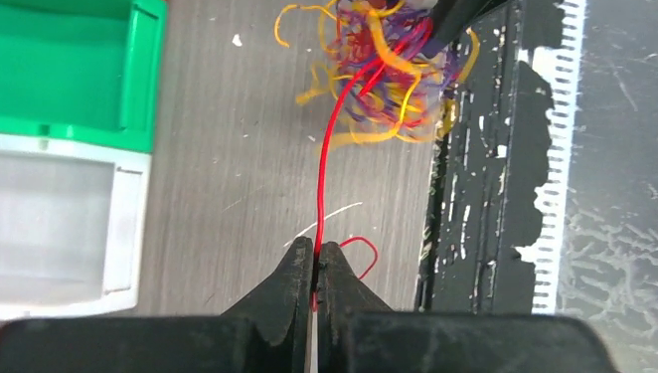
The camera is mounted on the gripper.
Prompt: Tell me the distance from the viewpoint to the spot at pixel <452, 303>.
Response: 15.9 in

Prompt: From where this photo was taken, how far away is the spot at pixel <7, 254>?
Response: 13.3 in

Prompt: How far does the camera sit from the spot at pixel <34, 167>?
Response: 13.5 in

